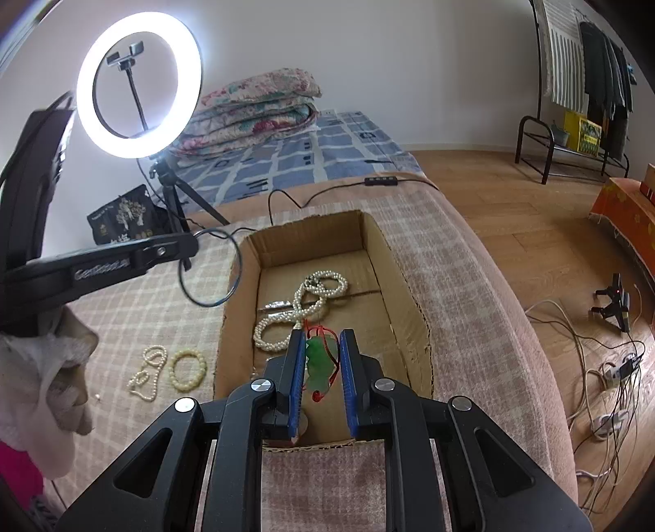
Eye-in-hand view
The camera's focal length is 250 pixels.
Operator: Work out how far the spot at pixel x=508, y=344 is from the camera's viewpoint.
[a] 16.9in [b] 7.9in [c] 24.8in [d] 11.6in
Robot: b
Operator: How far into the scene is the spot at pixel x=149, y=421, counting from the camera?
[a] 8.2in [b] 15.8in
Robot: a
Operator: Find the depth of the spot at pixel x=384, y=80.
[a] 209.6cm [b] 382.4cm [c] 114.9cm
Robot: c
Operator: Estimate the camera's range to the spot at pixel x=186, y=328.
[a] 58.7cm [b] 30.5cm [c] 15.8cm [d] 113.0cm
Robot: b
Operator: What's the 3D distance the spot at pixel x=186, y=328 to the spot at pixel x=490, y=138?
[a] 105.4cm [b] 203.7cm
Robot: b
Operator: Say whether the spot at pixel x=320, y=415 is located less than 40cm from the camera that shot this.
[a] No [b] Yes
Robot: b
